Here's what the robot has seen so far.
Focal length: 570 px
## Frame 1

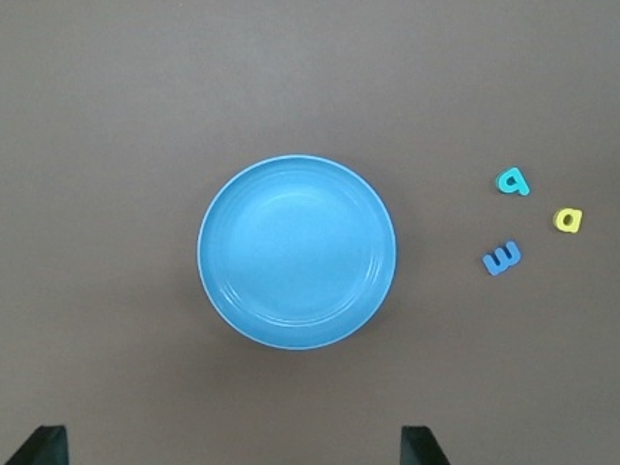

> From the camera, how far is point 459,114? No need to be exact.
577 mm
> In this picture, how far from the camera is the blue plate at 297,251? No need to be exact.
583 mm
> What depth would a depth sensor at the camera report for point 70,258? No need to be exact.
572 mm
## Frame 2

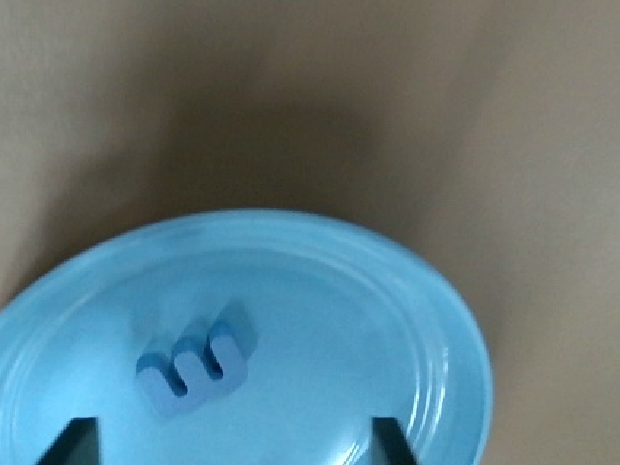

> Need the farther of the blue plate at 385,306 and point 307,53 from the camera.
the blue plate at 385,306
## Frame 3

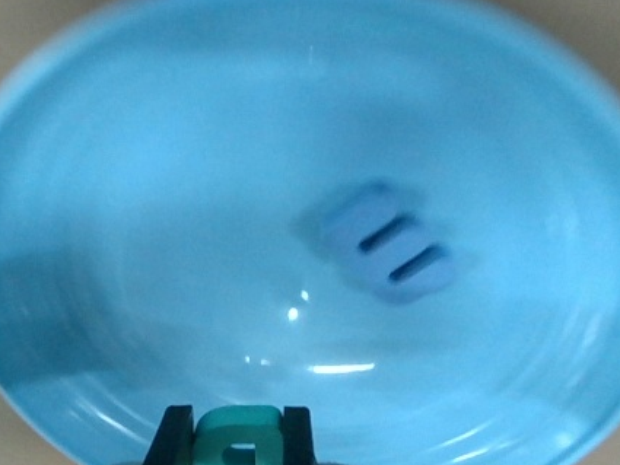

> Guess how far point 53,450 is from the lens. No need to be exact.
232 mm
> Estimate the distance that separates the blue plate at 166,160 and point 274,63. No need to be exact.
41 mm
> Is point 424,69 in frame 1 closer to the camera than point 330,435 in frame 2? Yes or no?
no
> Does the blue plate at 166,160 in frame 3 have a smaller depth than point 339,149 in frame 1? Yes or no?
yes
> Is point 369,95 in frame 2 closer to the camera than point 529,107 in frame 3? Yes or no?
no
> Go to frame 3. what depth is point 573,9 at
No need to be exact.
135 mm
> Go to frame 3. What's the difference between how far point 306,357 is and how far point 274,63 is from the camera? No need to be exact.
58 mm
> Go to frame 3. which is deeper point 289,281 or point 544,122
point 289,281
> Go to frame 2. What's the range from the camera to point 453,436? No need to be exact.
228 mm
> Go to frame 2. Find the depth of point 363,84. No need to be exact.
186 mm
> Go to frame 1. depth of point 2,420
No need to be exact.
594 mm
